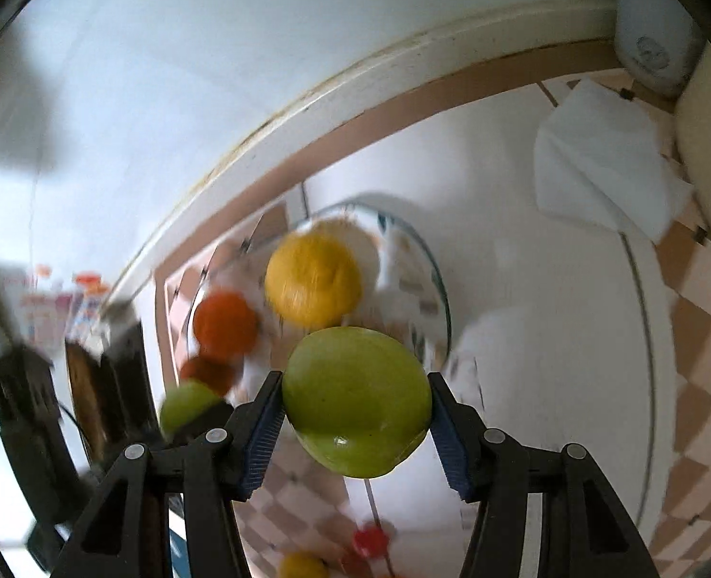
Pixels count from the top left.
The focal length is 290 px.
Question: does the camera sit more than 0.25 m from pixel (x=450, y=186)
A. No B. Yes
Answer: A

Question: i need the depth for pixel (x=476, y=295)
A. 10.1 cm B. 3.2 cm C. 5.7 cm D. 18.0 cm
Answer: D

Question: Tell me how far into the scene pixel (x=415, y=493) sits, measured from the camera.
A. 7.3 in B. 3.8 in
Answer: A

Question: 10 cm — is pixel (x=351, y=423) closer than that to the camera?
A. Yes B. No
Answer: A

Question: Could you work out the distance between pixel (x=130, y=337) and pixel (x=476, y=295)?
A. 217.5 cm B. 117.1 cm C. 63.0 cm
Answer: C

